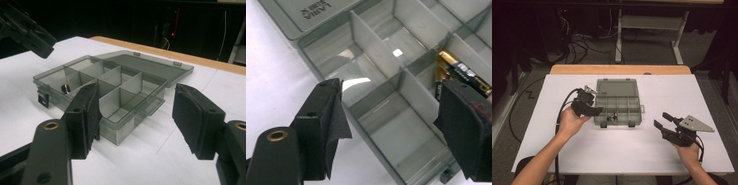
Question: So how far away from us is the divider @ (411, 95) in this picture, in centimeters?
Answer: The divider @ (411, 95) appears at a camera distance of 17.4 cm.

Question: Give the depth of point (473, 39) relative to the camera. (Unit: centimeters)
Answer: The range from the camera to point (473, 39) is 21.3 cm.

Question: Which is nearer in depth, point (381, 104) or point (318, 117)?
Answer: Of point (318, 117) and point (381, 104), the one nearer the lens is point (318, 117).

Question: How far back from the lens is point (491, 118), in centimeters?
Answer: Point (491, 118) has a depth from the camera of 7.0 cm.

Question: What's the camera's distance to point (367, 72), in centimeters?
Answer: From the lens, point (367, 72) is about 20.1 cm away.

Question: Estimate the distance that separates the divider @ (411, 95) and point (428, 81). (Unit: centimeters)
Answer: The distance of the divider @ (411, 95) from point (428, 81) is about 3.2 cm.

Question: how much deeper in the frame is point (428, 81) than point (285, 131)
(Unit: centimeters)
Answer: The difference in camera distance, point (428, 81) minus point (285, 131), is 12.7 cm.

